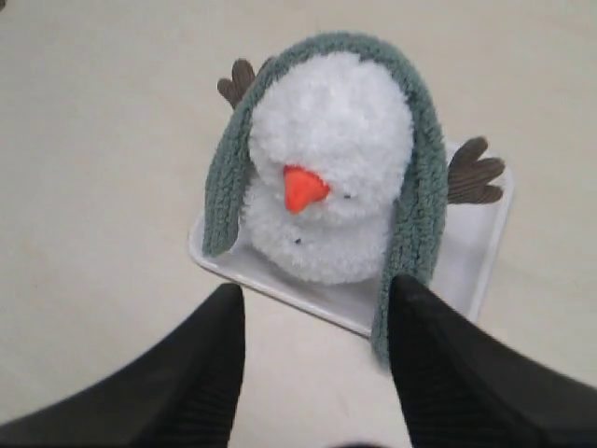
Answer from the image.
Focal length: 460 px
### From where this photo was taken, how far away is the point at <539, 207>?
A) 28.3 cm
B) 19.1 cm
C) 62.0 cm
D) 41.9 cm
D

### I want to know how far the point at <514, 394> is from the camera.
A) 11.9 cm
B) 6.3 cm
B

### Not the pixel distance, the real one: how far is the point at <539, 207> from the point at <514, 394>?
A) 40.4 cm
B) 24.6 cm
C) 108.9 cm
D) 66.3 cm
A

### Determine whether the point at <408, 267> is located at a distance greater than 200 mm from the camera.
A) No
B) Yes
B

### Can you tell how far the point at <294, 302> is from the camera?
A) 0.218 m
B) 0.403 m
B

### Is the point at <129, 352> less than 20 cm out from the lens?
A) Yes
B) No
B

